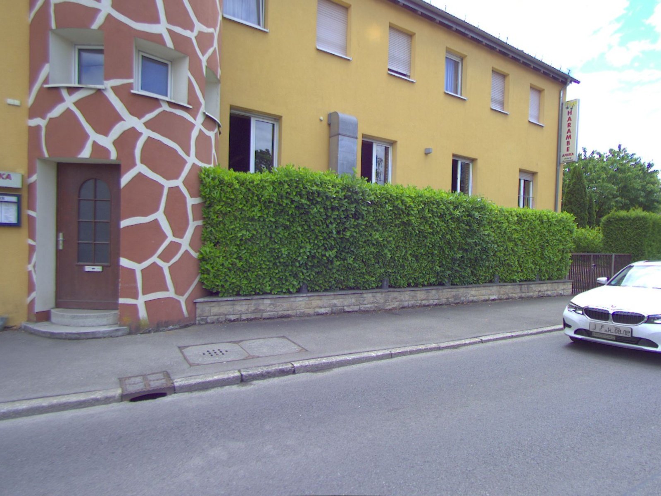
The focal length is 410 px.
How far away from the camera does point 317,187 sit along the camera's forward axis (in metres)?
7.82

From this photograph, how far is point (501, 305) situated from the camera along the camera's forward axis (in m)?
9.79

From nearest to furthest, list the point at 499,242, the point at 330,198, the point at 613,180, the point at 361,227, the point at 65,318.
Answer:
the point at 65,318
the point at 330,198
the point at 361,227
the point at 499,242
the point at 613,180

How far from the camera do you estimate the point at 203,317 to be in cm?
692

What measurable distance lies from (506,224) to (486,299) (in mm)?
2181

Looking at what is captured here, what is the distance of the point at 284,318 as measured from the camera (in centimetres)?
752

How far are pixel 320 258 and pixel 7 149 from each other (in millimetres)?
5156

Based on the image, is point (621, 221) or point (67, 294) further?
point (621, 221)

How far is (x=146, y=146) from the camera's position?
6151 mm

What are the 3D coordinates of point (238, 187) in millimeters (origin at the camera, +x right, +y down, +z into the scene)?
(-1602, -1020, 7199)

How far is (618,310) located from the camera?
645 cm

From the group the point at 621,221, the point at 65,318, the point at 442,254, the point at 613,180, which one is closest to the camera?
the point at 65,318

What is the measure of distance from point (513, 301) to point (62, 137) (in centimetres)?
1013

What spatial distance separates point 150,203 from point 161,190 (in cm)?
27

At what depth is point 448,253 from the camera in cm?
992

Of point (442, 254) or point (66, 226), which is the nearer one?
point (66, 226)

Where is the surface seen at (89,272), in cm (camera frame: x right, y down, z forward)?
(-372, 36, 639)

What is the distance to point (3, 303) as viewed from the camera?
6.10m

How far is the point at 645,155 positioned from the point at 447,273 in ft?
61.7

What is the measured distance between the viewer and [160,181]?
20.7 feet

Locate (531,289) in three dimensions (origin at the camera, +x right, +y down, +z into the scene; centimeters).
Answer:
(596, 119, 1191)

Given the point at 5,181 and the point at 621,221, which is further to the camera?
the point at 621,221

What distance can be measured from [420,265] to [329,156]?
3.66 m
